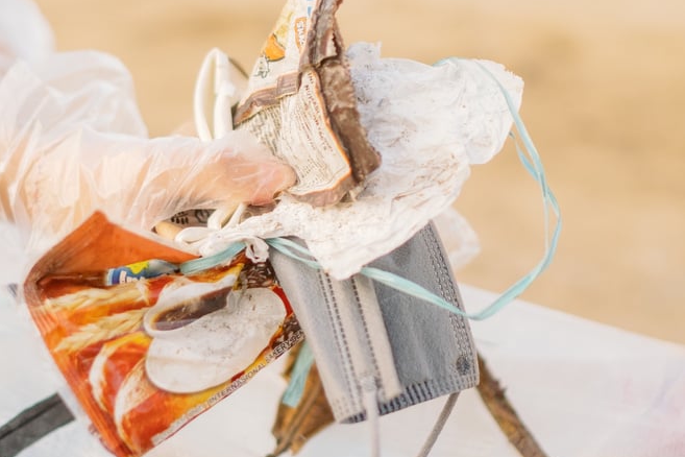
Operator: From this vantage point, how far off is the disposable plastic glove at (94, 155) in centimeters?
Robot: 82.0
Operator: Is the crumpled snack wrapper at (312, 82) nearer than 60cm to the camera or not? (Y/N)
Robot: N
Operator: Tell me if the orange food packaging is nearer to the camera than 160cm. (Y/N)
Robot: Y
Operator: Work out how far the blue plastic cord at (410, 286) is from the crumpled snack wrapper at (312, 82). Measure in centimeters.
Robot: 11.5
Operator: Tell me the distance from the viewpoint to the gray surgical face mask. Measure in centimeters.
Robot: 73.5
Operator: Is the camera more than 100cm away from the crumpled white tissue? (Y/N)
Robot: N
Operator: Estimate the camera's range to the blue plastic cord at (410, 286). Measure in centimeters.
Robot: 73.2
